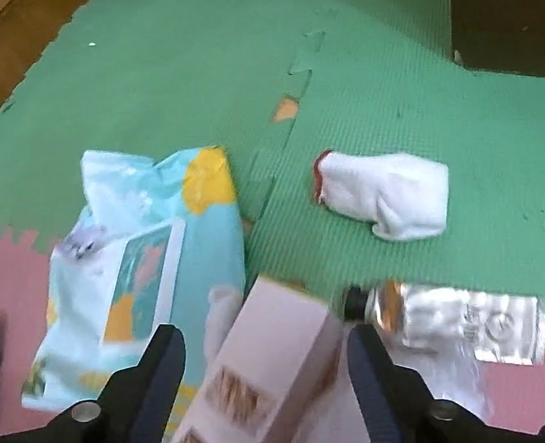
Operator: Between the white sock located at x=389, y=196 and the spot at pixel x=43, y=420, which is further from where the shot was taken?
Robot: the spot at pixel x=43, y=420
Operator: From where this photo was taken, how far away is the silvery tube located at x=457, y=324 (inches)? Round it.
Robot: 8 in
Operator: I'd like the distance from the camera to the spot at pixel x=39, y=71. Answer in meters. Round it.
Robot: 0.58 m
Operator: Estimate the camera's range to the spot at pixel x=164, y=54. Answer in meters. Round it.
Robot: 0.43 m
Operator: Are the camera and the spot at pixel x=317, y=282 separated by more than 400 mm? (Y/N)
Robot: N
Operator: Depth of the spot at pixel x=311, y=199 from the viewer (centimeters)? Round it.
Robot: 26 cm
